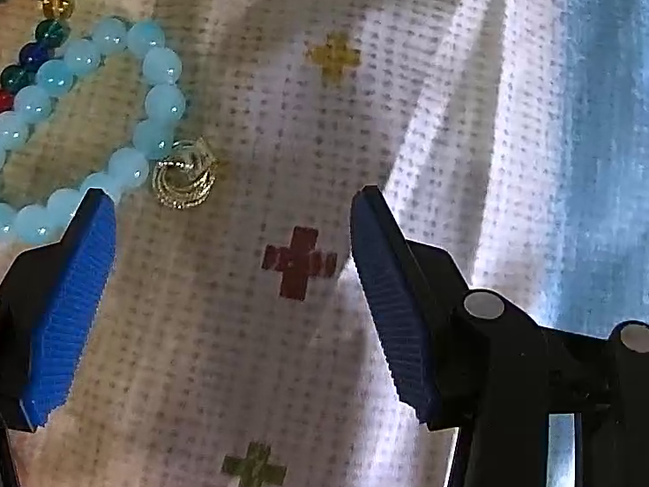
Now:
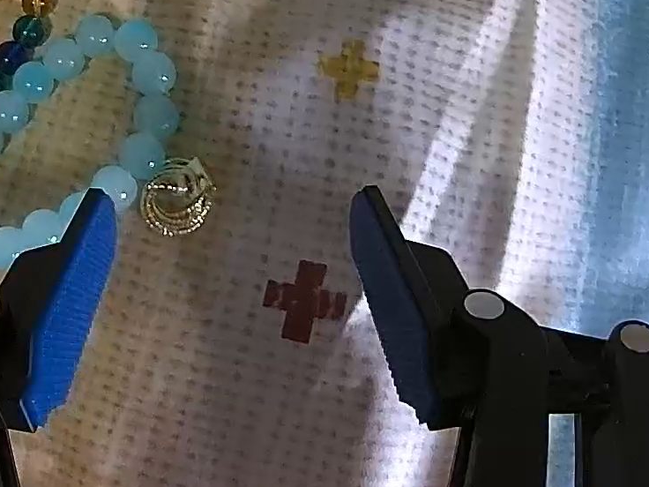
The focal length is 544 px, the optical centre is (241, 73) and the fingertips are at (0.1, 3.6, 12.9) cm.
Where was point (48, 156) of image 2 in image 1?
[68, 143]
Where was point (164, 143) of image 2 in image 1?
[172, 127]
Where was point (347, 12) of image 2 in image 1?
[331, 8]
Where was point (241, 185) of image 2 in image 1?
[241, 162]
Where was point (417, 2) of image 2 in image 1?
out of view
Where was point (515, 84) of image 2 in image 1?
[486, 67]
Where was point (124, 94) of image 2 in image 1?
[136, 87]
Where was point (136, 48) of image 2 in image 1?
[146, 46]
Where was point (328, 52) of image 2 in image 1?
[315, 43]
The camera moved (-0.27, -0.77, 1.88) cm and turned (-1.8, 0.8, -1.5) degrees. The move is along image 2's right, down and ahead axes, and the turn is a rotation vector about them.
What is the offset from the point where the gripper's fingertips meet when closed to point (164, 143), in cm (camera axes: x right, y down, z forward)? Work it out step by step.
In image 1: (172, 127)
Lens distortion: small
Corrected for the turn = (172, 127) rotated by (1.8, -0.8, 1.5) degrees = (163, 108)
Disparity in y = 108 - 143 = -35 px
Pixels from centre = 108 - 73 = 35 px
Depth = (focal length × move down - pixels from centre × move ahead) / disparity = (544 × (-0.77) - 35 × 1.88) / (-35) = (-418.88 - 65.8) / (-35) = -484.68 / (-35) = 13.8 cm
Right of the camera = (x - centre x) × depth / focal length = (164 - 241) × 13.8 / 544 = -2.0 cm
Down from the camera = (y - centre y) × depth / focal length = (143 - 73) × 13.8 / 544 = 1.8 cm
From the fingertips = (right, down, depth) - fingertips = (-2.0, 1.8, 13.8) - (0.1, 3.6, 12.9) = (-2.1, -1.8, 0.9) cm
Between the fingers? maybe
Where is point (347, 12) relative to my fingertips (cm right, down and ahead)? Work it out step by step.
In image 1: (331, 8)
Lens distortion: small
Corrected for the turn = (331, 8) rotated by (1.8, -0.8, 1.5) degrees = (325, -7)
Disparity in x = 325 - 347 = -22 px
Pixels from centre = 325 - 241 = 84 px
Depth = (focal length × move right - pixels from centre × move ahead) / disparity = (544 × (-0.27) - 84 × 1.88) / (-22) = (-146.88 - 157.92) / (-22) = -304.8 / (-22) = 13.9 cm
Right of the camera = (x - centre x) × depth / focal length = (347 - 241) × 13.9 / 544 = 2.7 cm
Down from the camera = (y - centre y) × depth / focal length = (12 - 73) × 13.9 / 544 = -1.6 cm
From the fingertips = (right, down, depth) - fingertips = (2.7, -1.6, 13.9) - (0.1, 3.6, 12.9) = (2.6, -5.2, 1.0) cm
Between the fingers? no
